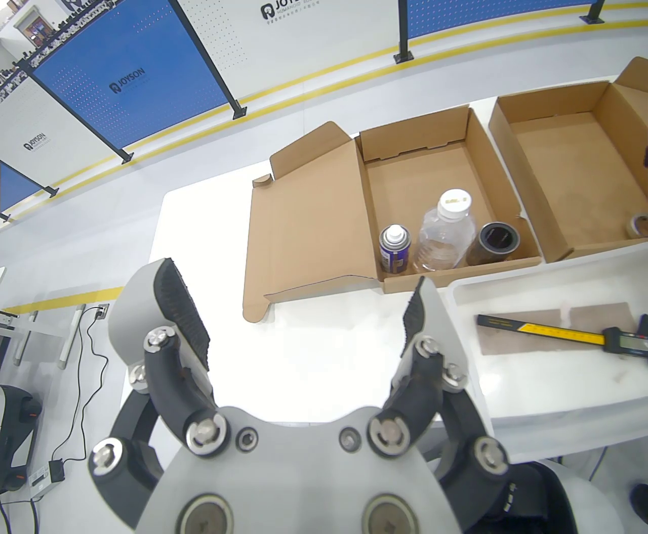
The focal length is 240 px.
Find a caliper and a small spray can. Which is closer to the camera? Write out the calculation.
Caliper: at (562, 332), depth ≈ 31.1 cm
Small spray can: at (394, 248), depth ≈ 34.6 cm
Comparison: 31.1 < 34.6
Closer: caliper
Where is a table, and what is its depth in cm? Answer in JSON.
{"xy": [313, 363], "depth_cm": 41.1}
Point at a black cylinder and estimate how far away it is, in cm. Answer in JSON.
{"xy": [497, 243], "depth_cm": 33.6}
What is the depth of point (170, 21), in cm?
163.3
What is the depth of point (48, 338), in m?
1.670
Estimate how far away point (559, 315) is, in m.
0.326
